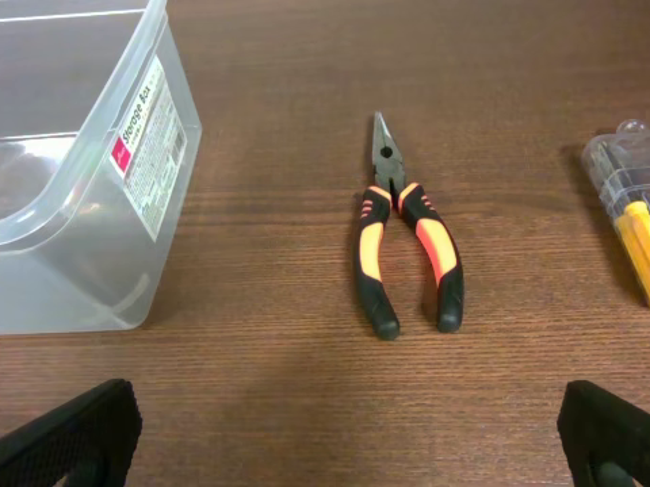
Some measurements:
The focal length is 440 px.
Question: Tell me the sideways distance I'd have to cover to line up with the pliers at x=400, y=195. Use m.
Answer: From here, 0.030 meters right.

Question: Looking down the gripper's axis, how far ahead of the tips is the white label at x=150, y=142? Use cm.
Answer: 15.4 centimeters ahead.

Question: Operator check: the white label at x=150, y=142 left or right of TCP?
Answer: Pretty sure it's left.

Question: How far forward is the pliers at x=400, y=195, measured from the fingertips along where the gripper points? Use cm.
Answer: 17.1 centimeters along the approach axis.

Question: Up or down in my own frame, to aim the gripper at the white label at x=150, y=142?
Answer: You'd move up.

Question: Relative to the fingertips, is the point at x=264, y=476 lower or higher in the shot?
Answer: The point at x=264, y=476 is lower in the shot.

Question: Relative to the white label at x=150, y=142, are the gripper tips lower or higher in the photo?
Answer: In the photo, the gripper tips appear lower than the white label at x=150, y=142.

